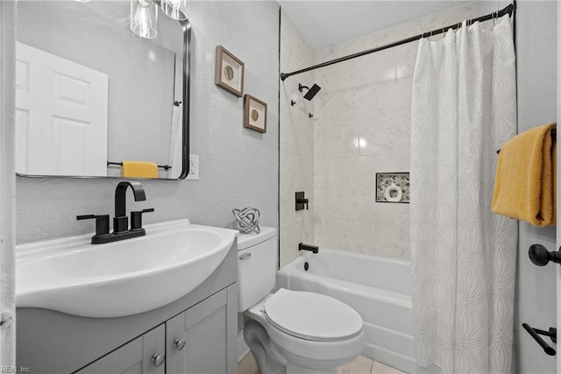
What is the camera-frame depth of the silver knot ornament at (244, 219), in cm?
127.4
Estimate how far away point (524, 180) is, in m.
0.661
